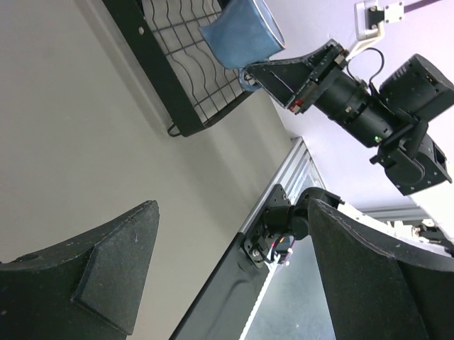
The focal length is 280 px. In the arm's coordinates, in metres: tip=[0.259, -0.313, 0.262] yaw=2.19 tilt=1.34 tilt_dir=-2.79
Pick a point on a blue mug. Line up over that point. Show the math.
Blue mug: at (241, 31)
Going straight down, the gripper lands at: (69, 237)
Offset right in the picture ≈ 0.096 m
Offset up in the picture ≈ 0.250 m
Picture right, in the arm's axes = (cos(yaw), sin(yaw)) = (cos(2.19), sin(2.19)) = (-0.580, 0.814)
Picture up, in the arm's axes = (-sin(yaw), cos(yaw)) = (-0.814, -0.580)
Move = offset right · picture right + offset up · picture up = 0.096 · (-0.580, 0.814) + 0.250 · (-0.814, -0.580) = (-0.259, -0.067) m
Goal = tip + move = (0.259, -0.313) + (-0.259, -0.067) = (0.000, -0.380) m
Length of the move = √((-0.259)² + (-0.067)²) = 0.268 m
Lined up before the move (within 0.02 m)? 0.268 ≥ 0.02, so no
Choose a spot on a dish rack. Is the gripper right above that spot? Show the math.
Dish rack: at (159, 78)
Going straight down, the gripper lands at: (69, 237)
Offset right in the picture ≈ 0.062 m
Offset up in the picture ≈ 0.223 m
Picture right, in the arm's axes = (cos(yaw), sin(yaw)) = (cos(2.19), sin(2.19)) = (-0.580, 0.814)
Picture up, in the arm's axes = (-sin(yaw), cos(yaw)) = (-0.814, -0.580)
Move = offset right · picture right + offset up · picture up = 0.062 · (-0.580, 0.814) + 0.223 · (-0.814, -0.580) = (-0.217, -0.079) m
Goal = tip + move = (0.259, -0.313) + (-0.217, -0.079) = (0.042, -0.392) m
Length of the move = √((-0.217)² + (-0.079)²) = 0.231 m
Lined up (within 0.02 m)? 0.231 ≥ 0.02, so no
